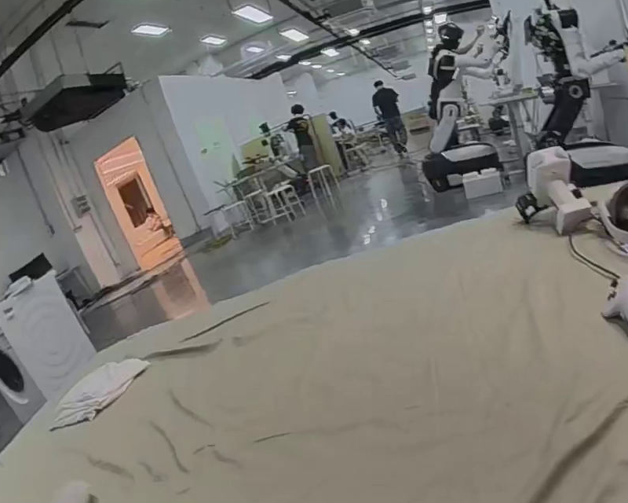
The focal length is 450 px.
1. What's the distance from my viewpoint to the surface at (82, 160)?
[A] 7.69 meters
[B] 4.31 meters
A
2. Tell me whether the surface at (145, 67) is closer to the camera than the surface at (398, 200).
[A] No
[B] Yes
A
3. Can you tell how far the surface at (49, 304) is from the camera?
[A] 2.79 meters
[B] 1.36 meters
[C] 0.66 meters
A
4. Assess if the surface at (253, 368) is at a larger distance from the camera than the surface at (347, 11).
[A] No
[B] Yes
A
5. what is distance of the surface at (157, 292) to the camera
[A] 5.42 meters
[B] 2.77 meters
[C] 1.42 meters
A
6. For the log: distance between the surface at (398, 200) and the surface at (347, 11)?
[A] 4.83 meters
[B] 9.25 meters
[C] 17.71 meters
A
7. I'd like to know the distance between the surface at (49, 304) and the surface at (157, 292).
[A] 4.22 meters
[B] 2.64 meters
B
